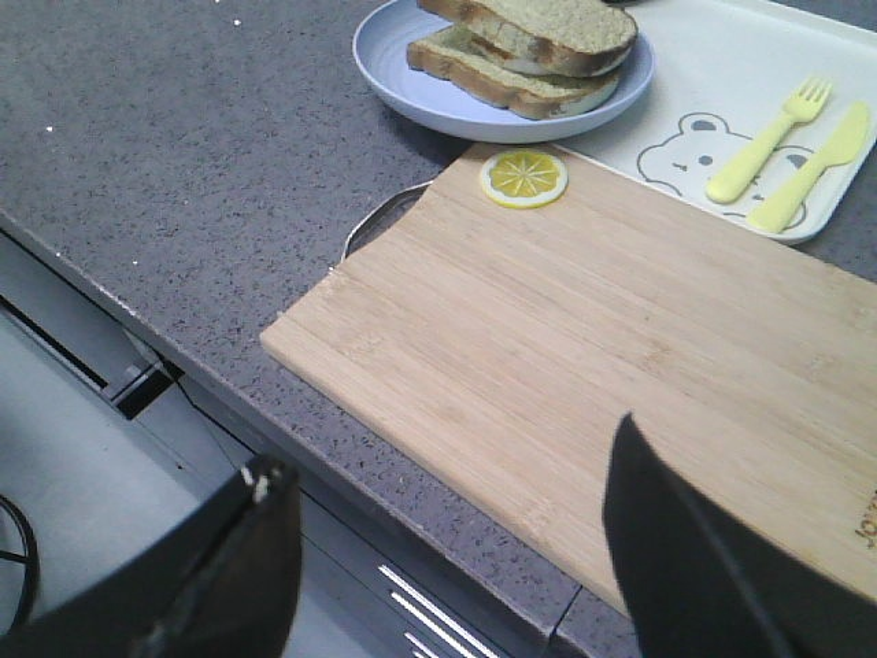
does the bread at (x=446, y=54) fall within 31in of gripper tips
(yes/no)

Yes.

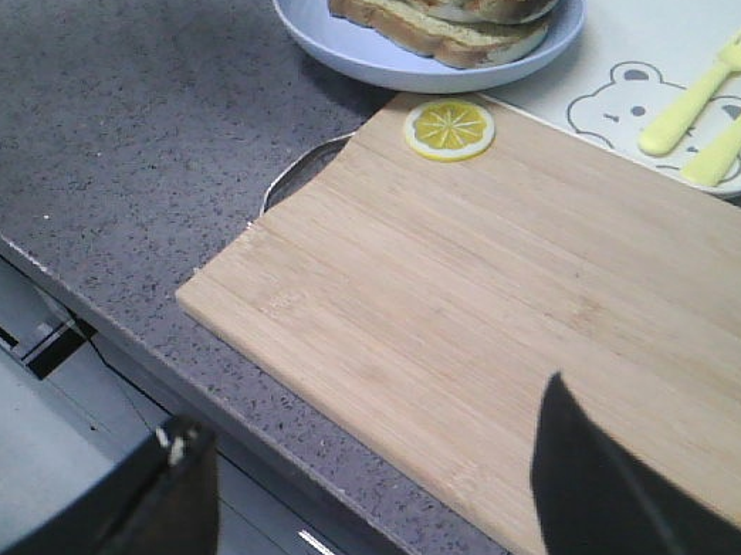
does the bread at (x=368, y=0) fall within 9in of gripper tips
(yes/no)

No.

